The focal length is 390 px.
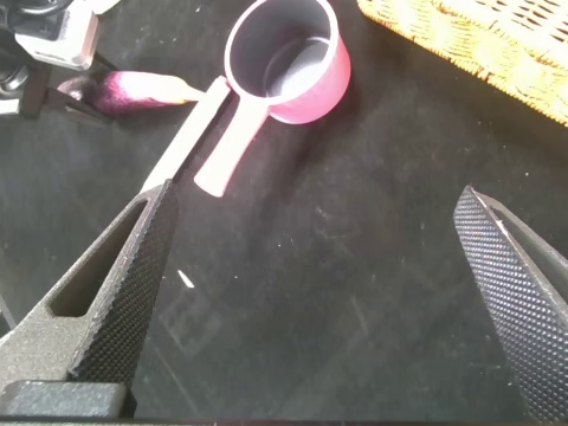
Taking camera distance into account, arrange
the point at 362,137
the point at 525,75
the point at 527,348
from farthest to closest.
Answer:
the point at 362,137
the point at 525,75
the point at 527,348

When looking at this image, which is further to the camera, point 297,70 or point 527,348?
point 297,70

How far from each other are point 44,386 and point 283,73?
1.015 ft

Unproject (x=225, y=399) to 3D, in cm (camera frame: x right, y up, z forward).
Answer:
(-4.7, -15.0, 30.7)

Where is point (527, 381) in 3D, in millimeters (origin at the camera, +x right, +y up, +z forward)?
(54, -38, 84)

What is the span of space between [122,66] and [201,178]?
225 mm

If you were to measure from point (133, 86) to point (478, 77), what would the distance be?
294mm

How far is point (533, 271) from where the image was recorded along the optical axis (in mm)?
85

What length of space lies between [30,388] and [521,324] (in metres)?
0.100

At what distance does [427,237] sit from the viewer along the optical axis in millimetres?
263

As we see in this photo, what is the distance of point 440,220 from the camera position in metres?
0.261

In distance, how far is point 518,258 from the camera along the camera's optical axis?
0.090 m

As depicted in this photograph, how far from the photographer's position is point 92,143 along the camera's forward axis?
1.359ft

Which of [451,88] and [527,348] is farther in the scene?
[451,88]

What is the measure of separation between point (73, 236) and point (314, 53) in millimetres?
305

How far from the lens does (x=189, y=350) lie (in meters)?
0.327

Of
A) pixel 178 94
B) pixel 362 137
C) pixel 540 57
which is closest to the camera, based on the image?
pixel 540 57

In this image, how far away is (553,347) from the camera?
0.076m

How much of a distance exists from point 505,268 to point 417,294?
0.175 meters

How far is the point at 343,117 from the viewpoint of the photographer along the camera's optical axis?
303 millimetres

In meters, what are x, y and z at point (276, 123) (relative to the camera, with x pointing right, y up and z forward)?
(-0.006, 0.076, 0.327)

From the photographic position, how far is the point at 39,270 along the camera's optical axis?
0.419 metres

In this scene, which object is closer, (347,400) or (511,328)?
(511,328)
